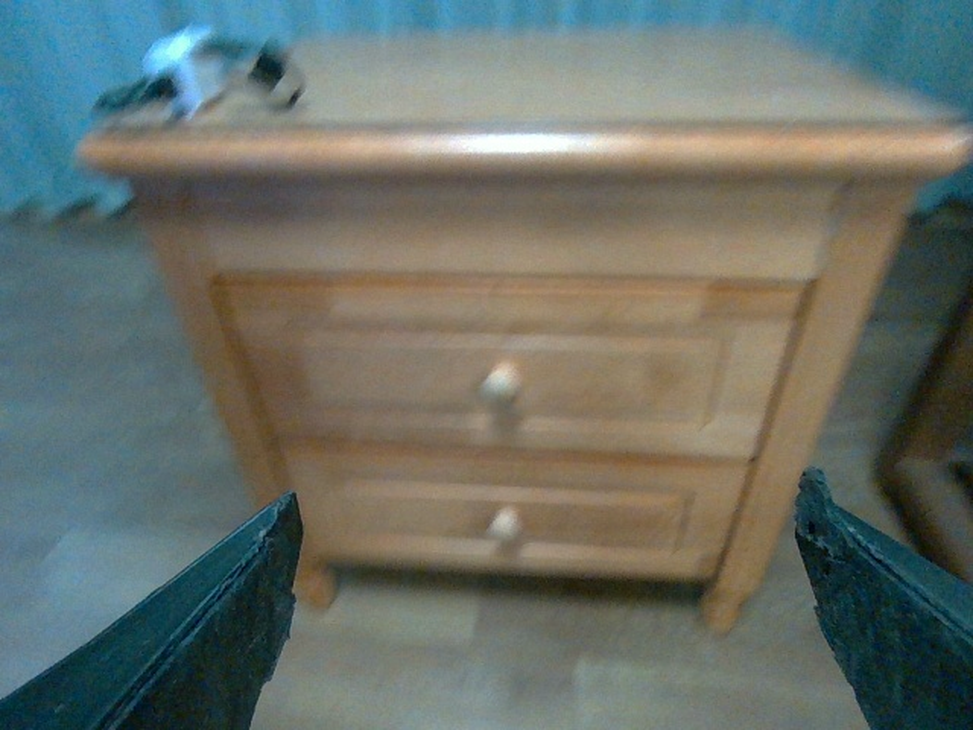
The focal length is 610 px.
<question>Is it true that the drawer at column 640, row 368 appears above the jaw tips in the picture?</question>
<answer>Yes.</answer>
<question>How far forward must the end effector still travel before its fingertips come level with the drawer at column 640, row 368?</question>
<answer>The approach-axis offset between the TCP and the drawer at column 640, row 368 is 27.4 cm.</answer>
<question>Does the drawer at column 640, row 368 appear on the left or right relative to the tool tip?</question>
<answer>To center on the drawer at column 640, row 368, the arm must translate right.</answer>
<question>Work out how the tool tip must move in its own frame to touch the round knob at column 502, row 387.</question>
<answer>Using the gripper's own axes, the move from the fingertips to the round knob at column 502, row 387 is 0.1 cm to the right, 14.4 cm down and 27.3 cm forward.</answer>
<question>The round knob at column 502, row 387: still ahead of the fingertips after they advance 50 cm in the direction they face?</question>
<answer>no</answer>
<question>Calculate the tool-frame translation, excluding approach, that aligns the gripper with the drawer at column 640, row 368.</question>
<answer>To center the drawer at column 640, row 368 on the tool axis, the gripper moves 9.3 cm to the right and 12.9 cm down.</answer>
